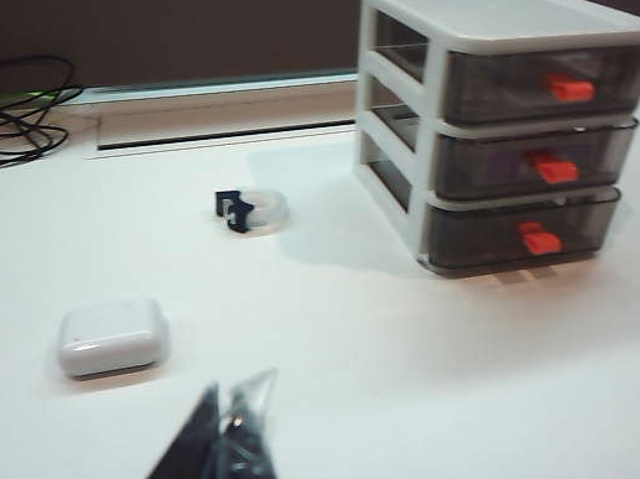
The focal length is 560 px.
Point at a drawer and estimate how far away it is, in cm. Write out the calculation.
Location: (487, 167)
Edge pixels: (435, 169), (625, 153)
Size in the image = √((625 − 435)² + (169 − 153)²) = 191 px
Physical size ≈ 12.0 cm
Distance from the camera = focal length × physical size ÷ size in the image = 560 × 12.0 ÷ 191 = 35.2 cm
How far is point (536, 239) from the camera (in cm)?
35.2
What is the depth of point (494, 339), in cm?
32.1
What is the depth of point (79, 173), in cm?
49.0
